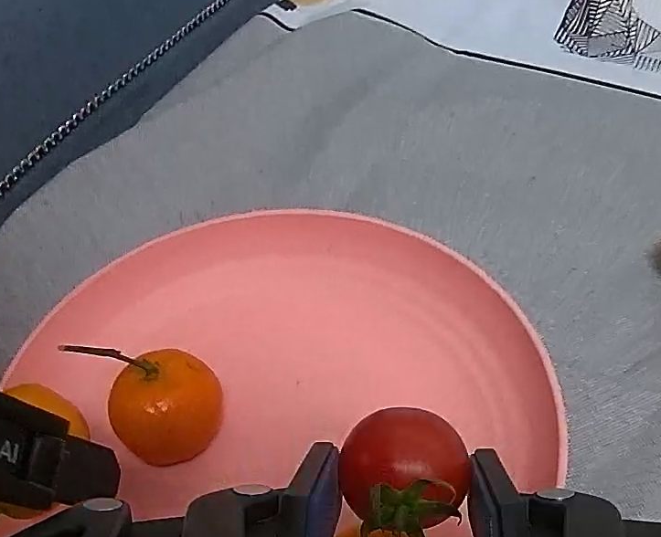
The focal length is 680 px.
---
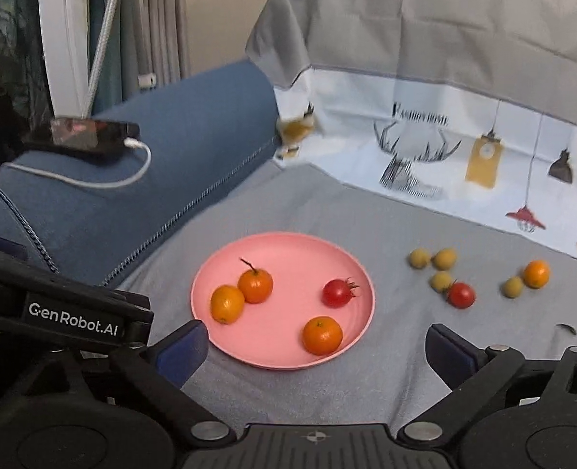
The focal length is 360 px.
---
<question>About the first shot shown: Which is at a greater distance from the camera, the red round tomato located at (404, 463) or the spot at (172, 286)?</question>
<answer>the spot at (172, 286)</answer>
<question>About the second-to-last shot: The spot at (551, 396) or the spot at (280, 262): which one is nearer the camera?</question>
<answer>the spot at (551, 396)</answer>
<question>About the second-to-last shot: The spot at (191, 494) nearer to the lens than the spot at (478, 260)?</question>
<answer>yes</answer>
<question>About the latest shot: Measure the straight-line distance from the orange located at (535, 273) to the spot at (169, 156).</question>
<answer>20.0 inches</answer>
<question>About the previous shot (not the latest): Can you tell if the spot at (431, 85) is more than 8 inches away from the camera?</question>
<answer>yes</answer>
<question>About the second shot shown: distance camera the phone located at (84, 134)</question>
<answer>14.7 inches</answer>
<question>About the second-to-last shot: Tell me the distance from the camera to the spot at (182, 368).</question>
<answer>8.7 inches</answer>
